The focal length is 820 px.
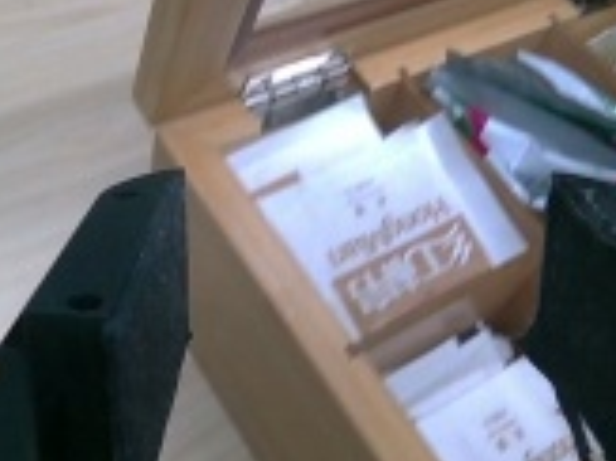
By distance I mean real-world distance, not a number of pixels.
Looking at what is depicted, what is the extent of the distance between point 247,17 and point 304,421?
0.10 metres

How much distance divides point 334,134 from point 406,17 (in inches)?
1.85

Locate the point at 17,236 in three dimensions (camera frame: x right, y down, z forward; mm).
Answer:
(-99, 2, 278)

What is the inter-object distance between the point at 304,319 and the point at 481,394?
58mm

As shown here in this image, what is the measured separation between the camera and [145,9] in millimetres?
355

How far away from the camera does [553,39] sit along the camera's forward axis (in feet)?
0.92

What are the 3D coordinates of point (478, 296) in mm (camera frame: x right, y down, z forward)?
(46, 18, 225)

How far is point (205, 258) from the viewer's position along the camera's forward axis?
22.5cm

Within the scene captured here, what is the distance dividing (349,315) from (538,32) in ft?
0.42

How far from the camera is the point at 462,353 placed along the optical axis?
22.8 cm

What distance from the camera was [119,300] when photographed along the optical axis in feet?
0.24

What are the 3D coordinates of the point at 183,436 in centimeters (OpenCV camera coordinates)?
(-3.8, 6.2, 25.0)

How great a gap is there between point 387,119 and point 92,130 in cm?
12.1

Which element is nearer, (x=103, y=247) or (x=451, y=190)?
(x=103, y=247)

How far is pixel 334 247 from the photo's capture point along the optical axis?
22.2 centimetres

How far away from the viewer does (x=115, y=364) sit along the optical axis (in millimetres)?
73

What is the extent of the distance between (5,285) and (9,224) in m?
0.02

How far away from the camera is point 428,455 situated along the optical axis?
182mm

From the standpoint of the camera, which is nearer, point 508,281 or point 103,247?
point 103,247

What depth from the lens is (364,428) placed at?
0.18m
